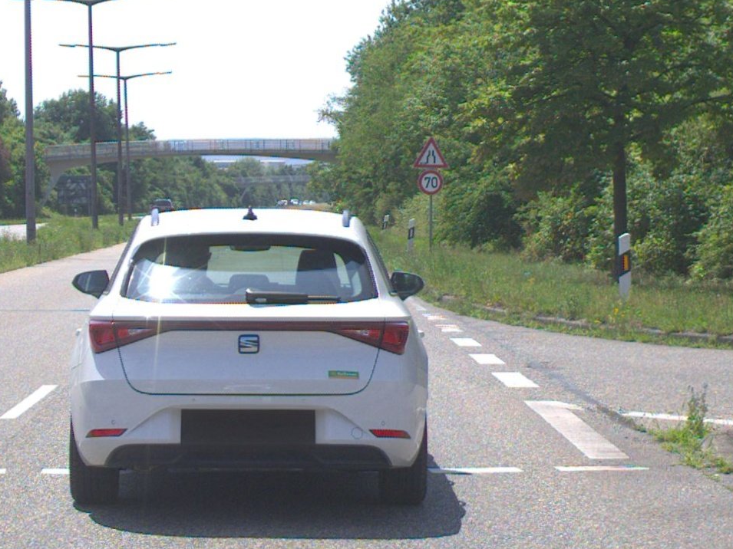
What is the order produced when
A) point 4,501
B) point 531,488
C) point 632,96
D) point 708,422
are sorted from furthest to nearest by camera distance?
point 632,96 → point 708,422 → point 531,488 → point 4,501

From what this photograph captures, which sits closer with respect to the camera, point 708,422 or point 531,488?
point 531,488

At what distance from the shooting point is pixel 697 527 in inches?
477

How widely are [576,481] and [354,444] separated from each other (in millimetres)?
2836

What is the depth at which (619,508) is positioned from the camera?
12822mm

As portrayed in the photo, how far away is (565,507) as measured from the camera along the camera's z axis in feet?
42.5

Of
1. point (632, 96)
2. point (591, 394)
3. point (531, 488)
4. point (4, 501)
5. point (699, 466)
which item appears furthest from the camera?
point (632, 96)

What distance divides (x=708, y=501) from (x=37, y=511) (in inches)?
131

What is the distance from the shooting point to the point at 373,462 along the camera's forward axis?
37.7ft

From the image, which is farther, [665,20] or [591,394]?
[665,20]

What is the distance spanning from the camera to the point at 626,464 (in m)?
14.9

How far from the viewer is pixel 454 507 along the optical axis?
1285cm

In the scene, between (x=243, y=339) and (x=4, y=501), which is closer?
(x=243, y=339)

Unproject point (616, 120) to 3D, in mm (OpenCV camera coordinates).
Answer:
(4043, -2467, 42579)

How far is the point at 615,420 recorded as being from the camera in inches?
695

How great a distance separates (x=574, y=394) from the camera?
64.9 feet

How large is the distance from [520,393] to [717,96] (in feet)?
76.9

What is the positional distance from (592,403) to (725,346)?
7.30 m

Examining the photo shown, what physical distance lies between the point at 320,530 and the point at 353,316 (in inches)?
42.3

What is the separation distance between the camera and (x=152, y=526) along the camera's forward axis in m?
11.9

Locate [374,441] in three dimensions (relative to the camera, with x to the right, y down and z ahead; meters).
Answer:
(0.03, 0.72, 11.52)

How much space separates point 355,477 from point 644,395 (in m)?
8.45

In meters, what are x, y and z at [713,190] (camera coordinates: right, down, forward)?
(6.35, -1.53, 48.27)
